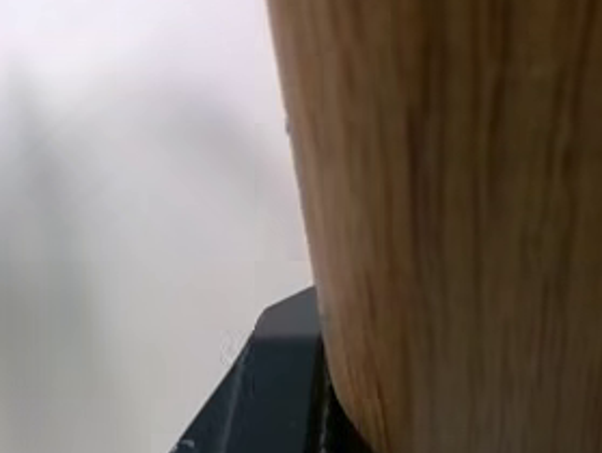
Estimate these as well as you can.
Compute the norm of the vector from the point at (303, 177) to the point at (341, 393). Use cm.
2.0 centimeters
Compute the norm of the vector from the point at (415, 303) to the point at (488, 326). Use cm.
0.5 centimeters
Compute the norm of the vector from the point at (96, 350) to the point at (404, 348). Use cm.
16.5 centimeters
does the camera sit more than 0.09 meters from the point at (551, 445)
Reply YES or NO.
NO
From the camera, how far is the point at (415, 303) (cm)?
5.4 centimeters
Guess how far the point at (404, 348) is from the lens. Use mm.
58 millimeters
